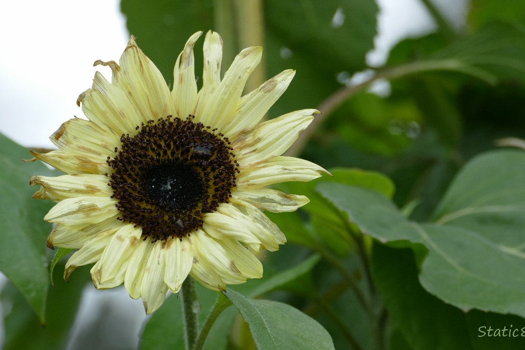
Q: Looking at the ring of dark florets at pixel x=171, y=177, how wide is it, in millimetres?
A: 59
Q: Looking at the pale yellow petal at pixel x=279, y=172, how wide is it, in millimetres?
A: 11
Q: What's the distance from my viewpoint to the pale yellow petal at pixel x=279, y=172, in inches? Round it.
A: 15
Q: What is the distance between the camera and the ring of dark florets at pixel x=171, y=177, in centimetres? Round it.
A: 40
